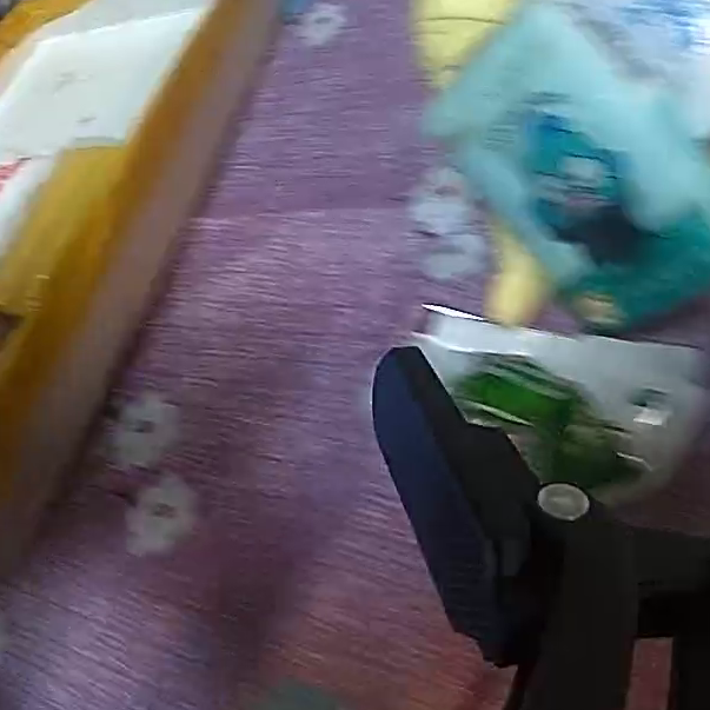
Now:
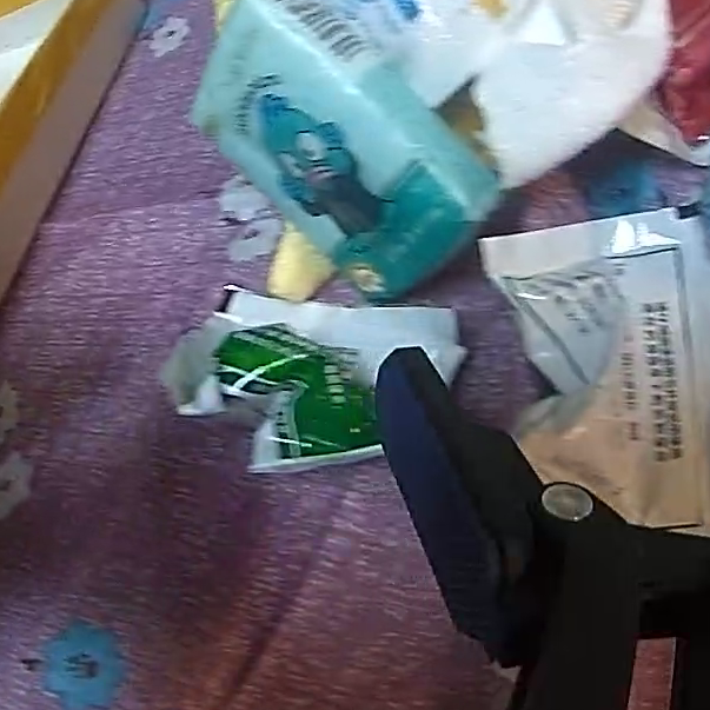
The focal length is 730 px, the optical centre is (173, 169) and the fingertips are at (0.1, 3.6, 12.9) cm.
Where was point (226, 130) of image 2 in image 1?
[475, 143]
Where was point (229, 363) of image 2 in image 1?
[475, 398]
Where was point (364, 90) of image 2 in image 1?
[653, 119]
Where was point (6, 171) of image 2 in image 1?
[163, 159]
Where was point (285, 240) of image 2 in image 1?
[506, 262]
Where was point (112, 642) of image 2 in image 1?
[331, 701]
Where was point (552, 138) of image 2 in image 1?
out of view
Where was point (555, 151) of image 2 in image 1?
out of view
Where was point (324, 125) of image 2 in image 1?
[602, 151]
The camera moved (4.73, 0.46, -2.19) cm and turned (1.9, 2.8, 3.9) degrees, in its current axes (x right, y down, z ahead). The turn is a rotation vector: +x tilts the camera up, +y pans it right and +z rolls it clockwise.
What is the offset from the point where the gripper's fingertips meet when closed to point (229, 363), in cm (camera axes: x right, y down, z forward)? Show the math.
In image 1: (475, 398)
Lens distortion: too large to triangulate
Depth by eye ≈ 15.9 cm
Right of the camera = (x - centre x) × depth / focal length = (229 - 173) × 15.9 / 730 = 1.2 cm
Down from the camera = (y - centre y) × depth / focal length = (363 - 169) × 15.9 / 730 = 4.2 cm
From the fingertips = (right, down, depth) - fingertips = (1.2, 4.2, 15.9) - (0.1, 3.6, 12.9) = (1.1, 0.6, 3.0) cm
Is that point where the fingertips would close? no
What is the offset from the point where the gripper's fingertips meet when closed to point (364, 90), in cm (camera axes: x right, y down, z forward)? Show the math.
In image 1: (653, 119)
Lens distortion: too large to triangulate
Depth by eye ≈ 14.6 cm
Right of the camera = (x - centre x) × depth / focal length = (364 - 173) × 14.6 / 730 = 3.8 cm
Down from the camera = (y - centre y) × depth / focal length = (90 - 169) × 14.6 / 730 = -1.6 cm
From the fingertips = (right, down, depth) - fingertips = (3.8, -1.6, 14.6) - (0.1, 3.6, 12.9) = (3.7, -5.2, 1.7) cm
Is that point where the fingertips would close? no
